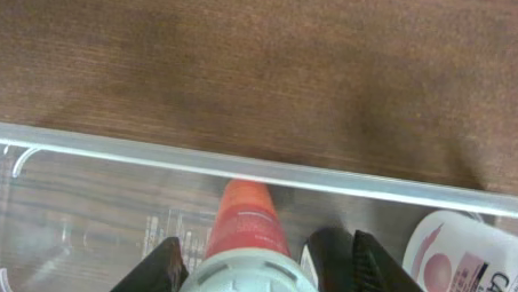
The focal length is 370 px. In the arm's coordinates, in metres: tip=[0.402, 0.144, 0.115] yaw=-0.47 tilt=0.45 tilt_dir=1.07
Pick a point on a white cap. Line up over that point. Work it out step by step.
White cap: at (248, 290)
Where the gripper would land: (250, 257)
Offset right in the image ≈ -0.001 m
Offset up in the image ≈ 0.002 m
Image right, in the arm's axes = (cos(yaw), sin(yaw)) = (cos(-0.47), sin(-0.47)) = (0.892, -0.453)
Image up, in the arm's axes = (-sin(yaw), cos(yaw)) = (0.453, 0.892)
Move = offset right * image right + offset up * image up = -0.001 * (0.892, -0.453) + 0.002 * (0.453, 0.892) = (0.000, 0.002) m
Target = tip + move = (0.402, 0.144) + (0.000, 0.002) = (0.402, 0.146) m
Distance to move = sqrt(0.000^2 + 0.002^2) = 0.002 m
Lined up before the move (within 0.02 m)? 0.002 < 0.02, so yes
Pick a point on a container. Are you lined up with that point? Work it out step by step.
Container: at (32, 208)
Where the gripper would land: (250, 257)
Offset right in the image ≈ -0.128 m
Offset up in the image ≈ -0.017 m (measured parallel to the ground, though from here the point appears above the landing spot)
Image right, in the arm's axes = (cos(yaw), sin(yaw)) = (cos(-0.47), sin(-0.47)) = (0.892, -0.453)
Image up, in the arm's axes = (-sin(yaw), cos(yaw)) = (0.453, 0.892)
Move = offset right * image right + offset up * image up = -0.128 * (0.892, -0.453) + (-0.017) * (0.453, 0.892) = (-0.122, 0.043) m
Target = tip + move = (0.402, 0.144) + (-0.122, 0.043) = (0.280, 0.187) m
Distance to move = sqrt((-0.122)^2 + 0.043^2) = 0.129 m
Lined up (within 0.02 m)? 0.129 >= 0.02, so no
